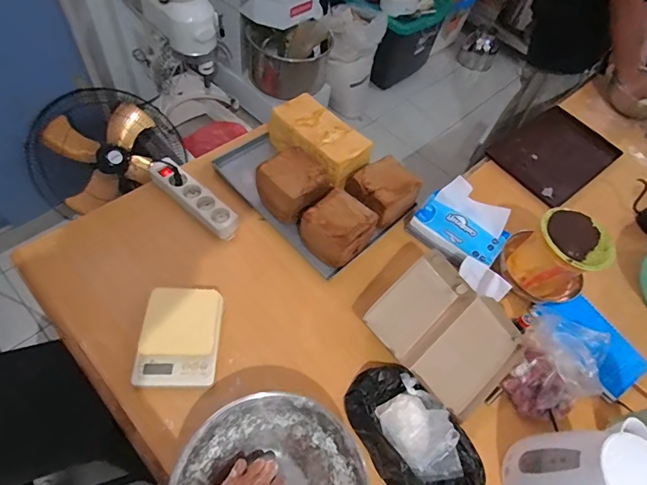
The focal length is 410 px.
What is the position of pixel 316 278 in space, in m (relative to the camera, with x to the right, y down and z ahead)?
(-0.014, 0.075, 0.852)

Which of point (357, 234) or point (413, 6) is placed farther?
point (413, 6)

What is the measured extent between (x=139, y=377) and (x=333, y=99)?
5.625ft

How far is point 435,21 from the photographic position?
6.770ft

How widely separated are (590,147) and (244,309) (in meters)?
1.031

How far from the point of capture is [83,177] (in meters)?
1.328

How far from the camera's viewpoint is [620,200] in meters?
1.048

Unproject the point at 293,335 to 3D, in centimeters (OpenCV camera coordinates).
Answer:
(-6.3, 19.1, 85.0)

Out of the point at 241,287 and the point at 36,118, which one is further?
the point at 36,118

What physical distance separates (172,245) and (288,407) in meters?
0.401

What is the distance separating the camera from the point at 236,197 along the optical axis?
0.897m

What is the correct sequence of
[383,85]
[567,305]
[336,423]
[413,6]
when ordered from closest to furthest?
1. [336,423]
2. [567,305]
3. [413,6]
4. [383,85]

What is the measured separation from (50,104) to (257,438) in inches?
48.72

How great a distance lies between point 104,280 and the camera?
0.787 metres

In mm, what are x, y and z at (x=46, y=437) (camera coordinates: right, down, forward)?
(-578, 407, 860)

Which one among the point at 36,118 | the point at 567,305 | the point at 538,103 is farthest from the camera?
the point at 538,103

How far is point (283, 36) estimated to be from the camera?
1.802 metres

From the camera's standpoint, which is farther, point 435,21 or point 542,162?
point 435,21

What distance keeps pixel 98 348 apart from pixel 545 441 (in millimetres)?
761

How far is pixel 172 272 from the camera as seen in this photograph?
2.691 ft

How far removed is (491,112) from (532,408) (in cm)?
180.6

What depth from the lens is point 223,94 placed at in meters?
1.799

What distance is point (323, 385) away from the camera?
0.790m
